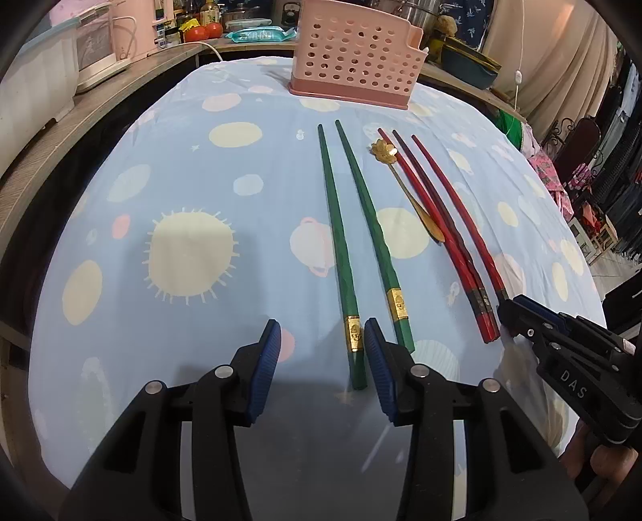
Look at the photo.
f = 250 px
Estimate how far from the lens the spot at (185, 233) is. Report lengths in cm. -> 14.6 cm.
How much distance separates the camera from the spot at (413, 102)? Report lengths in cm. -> 34.4 cm.
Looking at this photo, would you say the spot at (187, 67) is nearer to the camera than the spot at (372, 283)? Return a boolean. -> False
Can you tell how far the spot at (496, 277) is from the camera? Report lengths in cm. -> 16.5 cm.
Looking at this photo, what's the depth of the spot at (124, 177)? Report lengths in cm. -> 16.4 cm.
